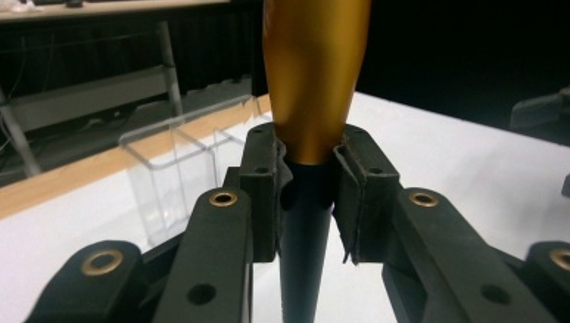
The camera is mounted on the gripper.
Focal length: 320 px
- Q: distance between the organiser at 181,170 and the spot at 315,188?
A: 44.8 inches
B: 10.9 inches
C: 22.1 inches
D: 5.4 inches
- D
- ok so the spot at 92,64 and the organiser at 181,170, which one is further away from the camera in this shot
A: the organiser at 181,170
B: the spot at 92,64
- B
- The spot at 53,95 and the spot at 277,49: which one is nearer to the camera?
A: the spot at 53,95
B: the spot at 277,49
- B
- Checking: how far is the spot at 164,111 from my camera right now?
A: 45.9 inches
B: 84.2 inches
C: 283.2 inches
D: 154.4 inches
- B
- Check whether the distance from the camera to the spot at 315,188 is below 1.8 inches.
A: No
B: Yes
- A
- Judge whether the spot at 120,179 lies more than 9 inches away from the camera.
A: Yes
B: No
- A
